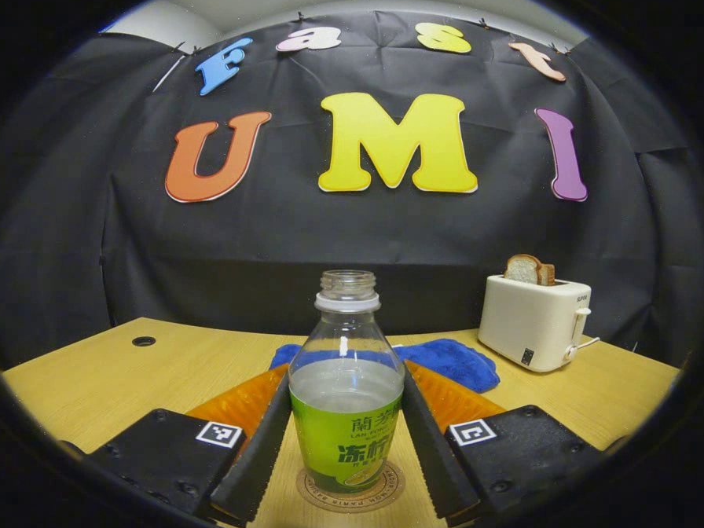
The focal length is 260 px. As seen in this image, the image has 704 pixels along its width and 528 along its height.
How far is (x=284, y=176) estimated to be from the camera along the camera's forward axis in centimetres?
48.3

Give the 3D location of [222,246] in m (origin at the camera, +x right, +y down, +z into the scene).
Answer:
(-0.277, -0.043, 0.487)

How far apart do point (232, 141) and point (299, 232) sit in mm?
335

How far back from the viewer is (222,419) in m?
0.073

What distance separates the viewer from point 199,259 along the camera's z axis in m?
0.489

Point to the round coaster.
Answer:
[313,491]

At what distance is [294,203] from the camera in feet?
1.575

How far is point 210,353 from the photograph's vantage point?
36.9cm

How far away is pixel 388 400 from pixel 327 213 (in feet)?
1.385

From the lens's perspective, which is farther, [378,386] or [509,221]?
[509,221]

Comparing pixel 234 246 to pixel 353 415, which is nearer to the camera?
pixel 353 415

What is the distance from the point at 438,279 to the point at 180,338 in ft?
1.816

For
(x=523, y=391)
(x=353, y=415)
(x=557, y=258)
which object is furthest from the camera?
(x=557, y=258)

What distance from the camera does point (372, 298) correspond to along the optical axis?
11.9cm

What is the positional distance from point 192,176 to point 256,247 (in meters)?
0.290

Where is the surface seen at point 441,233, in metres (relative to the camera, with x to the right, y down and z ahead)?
(0.176, -0.068, 0.471)

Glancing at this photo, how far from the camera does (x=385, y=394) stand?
4.02 inches

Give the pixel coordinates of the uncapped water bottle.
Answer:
(345, 385)

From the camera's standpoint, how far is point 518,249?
474 millimetres
